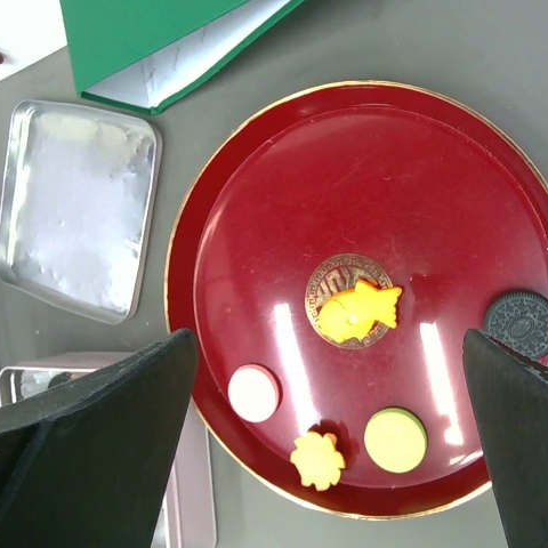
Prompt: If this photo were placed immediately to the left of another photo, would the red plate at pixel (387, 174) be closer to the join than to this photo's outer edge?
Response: Yes

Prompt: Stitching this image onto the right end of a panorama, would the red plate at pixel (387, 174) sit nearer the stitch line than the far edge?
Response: No

